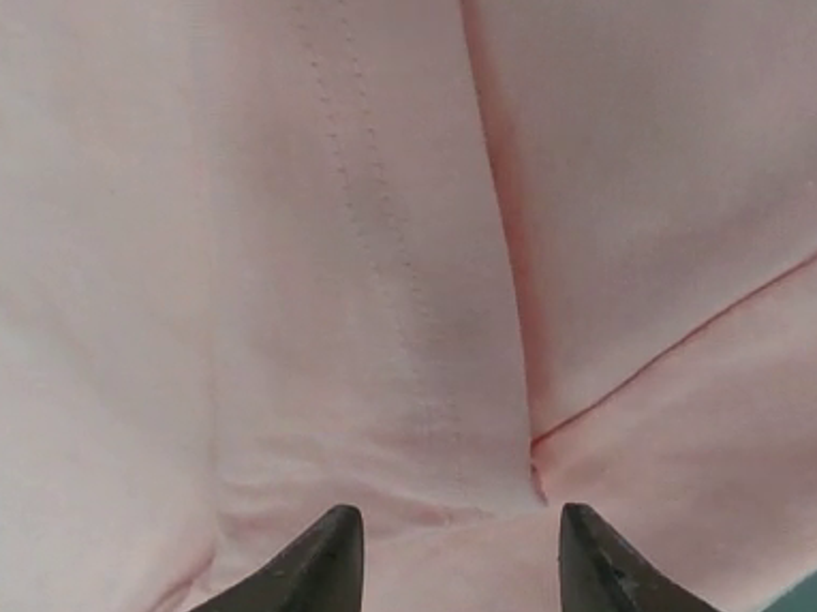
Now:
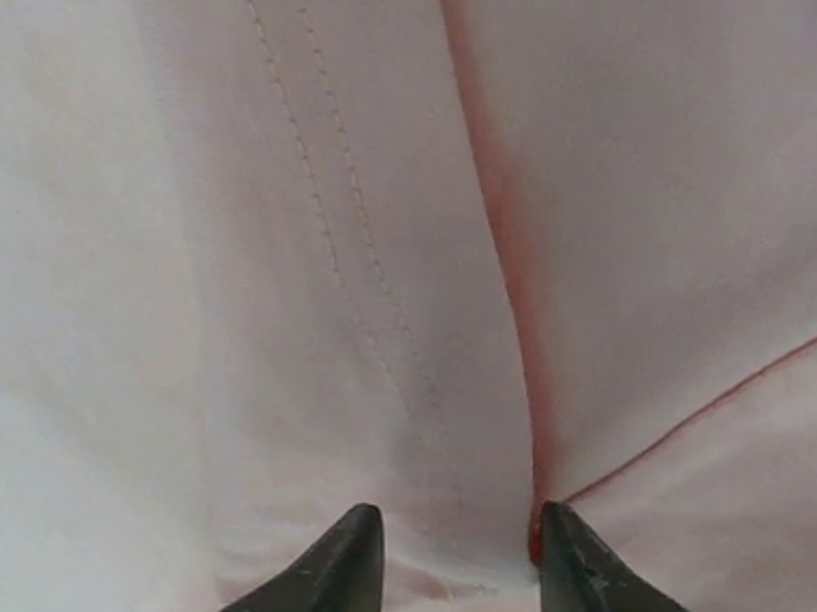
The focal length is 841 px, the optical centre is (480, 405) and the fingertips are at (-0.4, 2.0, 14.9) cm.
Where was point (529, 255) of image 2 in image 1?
[524, 196]
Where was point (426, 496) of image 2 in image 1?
[424, 428]
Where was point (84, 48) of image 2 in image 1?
out of view
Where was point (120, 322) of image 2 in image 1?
[135, 259]
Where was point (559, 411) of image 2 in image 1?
[546, 348]
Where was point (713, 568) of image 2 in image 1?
[675, 497]
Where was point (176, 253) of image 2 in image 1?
[194, 192]
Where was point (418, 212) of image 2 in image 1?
[425, 154]
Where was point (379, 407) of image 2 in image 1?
[381, 343]
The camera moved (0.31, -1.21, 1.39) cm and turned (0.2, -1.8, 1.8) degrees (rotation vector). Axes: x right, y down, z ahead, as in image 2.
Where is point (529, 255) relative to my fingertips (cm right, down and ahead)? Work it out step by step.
In image 1: (524, 196)
Lens distortion: small
Without the rotation = (524, 196) rotated by (-0.2, 1.8, -1.8) degrees = (544, 197)
Disparity in y = 197 − 255 = -58 px
Pixels from centre = 197 − 405 = -208 px
Depth = (focal length × move down − pixels from centre × move ahead) ÷ disparity = (841 × (-1.21) − (-208) × 1.39) ÷ (-58) = (-1017.61 − (-289.12)) ÷ (-58) = -728.49 ÷ (-58) = 12.6 cm
Right of the camera = (x − centre x) × depth ÷ focal length = (529 − 480) × 12.6 ÷ 841 = 0.7 cm
Down from the camera = (y − centre y) × depth ÷ focal length = (255 − 405) × 12.6 ÷ 841 = -2.2 cm
Offset = (right, down, depth) − fingertips = (0.7, -2.2, 12.6) − (-0.4, 2.0, 14.9) = (1.1, -4.2, -2.3) cm
Would closing now pinch that exact spot? no
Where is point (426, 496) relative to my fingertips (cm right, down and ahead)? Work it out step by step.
In image 1: (424, 428)
Lens distortion: small
Without the rotation = (424, 428) rotated by (-0.2, 1.8, -1.8) degrees = (451, 432)
Disparity in y = 432 − 496 = -64 px
Pixels from centre = 432 − 405 = 27 px
Depth = (focal length × move down − pixels from centre × move ahead) ÷ disparity = (841 × (-1.21) − 27 × 1.39) ÷ (-64) = (-1017.61 − 37.53) ÷ (-64) = -1055.14 ÷ (-64) = 16.5 cm
Right of the camera = (x − centre x) × depth ÷ focal length = (426 − 480) × 16.5 ÷ 841 = -1.1 cm
Down from the camera = (y − centre y) × depth ÷ focal length = (496 − 405) × 16.5 ÷ 841 = 1.8 cm
Offset = (right, down, depth) − fingertips = (-1.1, 1.8, 16.5) − (-0.4, 2.0, 14.9) = (-0.7, -0.2, 1.6) cm
Would closing now pinch that exact spot? maybe
